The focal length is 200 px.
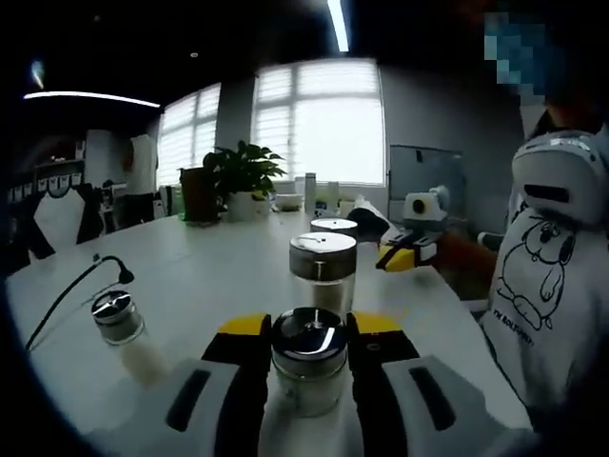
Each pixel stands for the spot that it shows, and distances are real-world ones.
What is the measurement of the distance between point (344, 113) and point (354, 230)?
8.084 ft

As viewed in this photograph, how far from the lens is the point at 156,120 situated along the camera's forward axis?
9.316ft

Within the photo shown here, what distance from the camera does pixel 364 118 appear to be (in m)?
2.15

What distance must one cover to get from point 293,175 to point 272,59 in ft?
6.18

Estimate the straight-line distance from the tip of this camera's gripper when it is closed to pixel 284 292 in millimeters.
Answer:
192

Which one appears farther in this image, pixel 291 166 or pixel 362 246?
pixel 291 166

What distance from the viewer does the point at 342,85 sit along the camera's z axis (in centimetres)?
210.9

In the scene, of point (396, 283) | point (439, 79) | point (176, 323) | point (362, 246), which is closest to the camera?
point (176, 323)

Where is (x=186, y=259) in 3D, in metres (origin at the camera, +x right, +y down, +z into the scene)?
(-0.298, 0.079, 0.406)

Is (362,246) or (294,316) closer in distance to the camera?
(294,316)

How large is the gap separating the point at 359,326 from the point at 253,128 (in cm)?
291.4

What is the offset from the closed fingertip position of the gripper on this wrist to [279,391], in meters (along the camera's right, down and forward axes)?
(-0.025, 0.094, 0.004)

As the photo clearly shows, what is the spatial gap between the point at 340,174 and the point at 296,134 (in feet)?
2.56

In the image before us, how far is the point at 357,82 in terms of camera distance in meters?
2.05

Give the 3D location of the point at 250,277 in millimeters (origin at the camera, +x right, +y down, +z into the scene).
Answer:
(-111, 95, 349)

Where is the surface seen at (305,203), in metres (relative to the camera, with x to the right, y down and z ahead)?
(-0.028, -0.135, 1.174)

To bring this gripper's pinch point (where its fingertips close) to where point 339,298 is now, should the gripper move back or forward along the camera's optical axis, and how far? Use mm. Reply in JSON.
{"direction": "forward", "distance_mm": 23}

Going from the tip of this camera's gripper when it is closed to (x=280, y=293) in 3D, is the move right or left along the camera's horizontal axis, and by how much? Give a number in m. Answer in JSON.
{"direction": "left", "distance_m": 0.045}

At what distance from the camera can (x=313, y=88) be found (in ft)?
7.23

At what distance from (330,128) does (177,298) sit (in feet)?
8.13

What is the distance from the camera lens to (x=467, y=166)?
1814 mm

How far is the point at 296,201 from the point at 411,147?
1.58 meters

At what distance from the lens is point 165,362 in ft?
0.42

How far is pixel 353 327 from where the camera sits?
0.10m

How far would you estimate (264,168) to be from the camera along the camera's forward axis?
86.0 centimetres

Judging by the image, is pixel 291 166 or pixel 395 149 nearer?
pixel 395 149

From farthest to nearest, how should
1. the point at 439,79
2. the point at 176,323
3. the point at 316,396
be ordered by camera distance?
1. the point at 439,79
2. the point at 176,323
3. the point at 316,396
